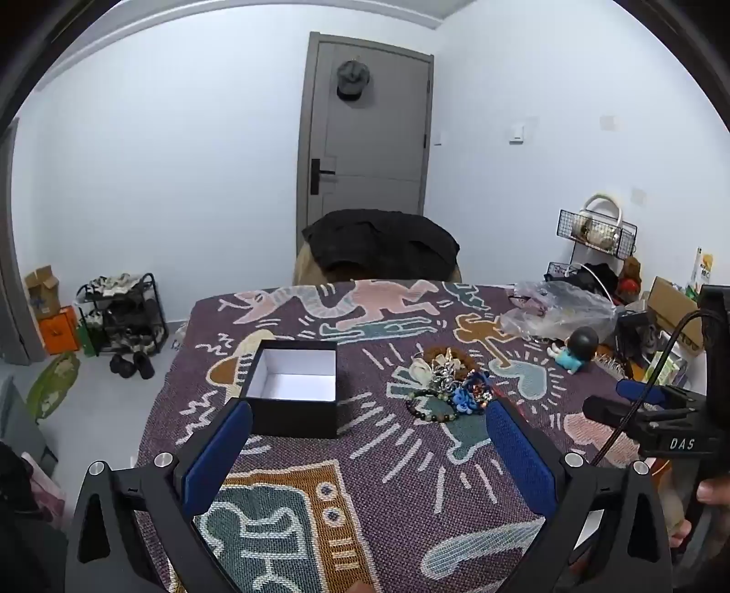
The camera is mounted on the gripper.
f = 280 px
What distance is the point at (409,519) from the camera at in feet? 0.7
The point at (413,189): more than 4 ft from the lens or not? yes
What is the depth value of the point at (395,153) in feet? 5.4
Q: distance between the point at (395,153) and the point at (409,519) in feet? 6.3
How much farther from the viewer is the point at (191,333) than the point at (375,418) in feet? 0.4
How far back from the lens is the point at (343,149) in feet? 5.0
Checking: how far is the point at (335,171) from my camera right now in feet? 5.2
